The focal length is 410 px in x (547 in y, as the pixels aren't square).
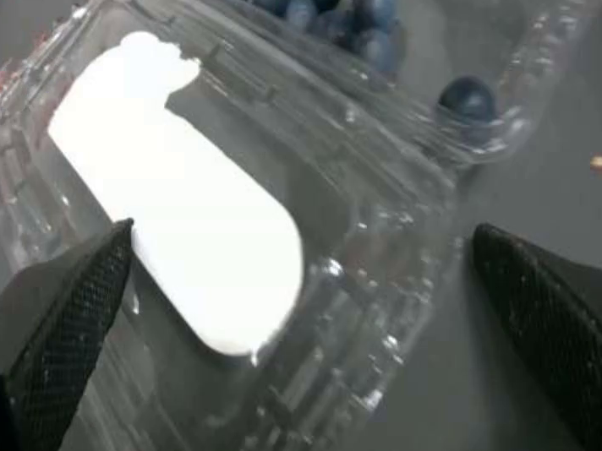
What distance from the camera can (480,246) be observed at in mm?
118

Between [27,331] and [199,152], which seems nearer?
[27,331]

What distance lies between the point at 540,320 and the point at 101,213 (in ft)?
0.428

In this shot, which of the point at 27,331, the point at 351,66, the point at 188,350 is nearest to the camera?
the point at 27,331

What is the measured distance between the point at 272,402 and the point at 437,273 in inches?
2.18

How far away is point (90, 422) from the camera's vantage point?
0.111 metres

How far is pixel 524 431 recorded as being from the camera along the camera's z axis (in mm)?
101

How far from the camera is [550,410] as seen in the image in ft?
0.337

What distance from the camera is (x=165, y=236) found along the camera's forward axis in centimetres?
11.6

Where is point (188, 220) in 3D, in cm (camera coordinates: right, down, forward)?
(-3.3, -0.1, 11.6)

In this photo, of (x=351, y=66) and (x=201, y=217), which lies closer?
(x=201, y=217)

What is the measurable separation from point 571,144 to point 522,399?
7.5 cm

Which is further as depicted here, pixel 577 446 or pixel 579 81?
pixel 579 81

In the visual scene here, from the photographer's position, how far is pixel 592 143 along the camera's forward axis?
0.469ft

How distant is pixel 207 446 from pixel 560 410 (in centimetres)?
8.1

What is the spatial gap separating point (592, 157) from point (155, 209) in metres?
0.140

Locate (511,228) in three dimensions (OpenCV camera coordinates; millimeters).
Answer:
(63, 1, 129)

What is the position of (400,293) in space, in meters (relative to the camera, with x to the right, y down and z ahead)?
(0.028, 0.015, 0.122)

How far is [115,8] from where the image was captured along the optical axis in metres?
0.183

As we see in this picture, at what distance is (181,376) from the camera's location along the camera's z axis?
0.380ft

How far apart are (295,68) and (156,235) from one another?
0.214ft

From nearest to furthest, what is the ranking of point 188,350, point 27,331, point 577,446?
point 27,331, point 577,446, point 188,350

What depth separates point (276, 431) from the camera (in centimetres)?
10.6
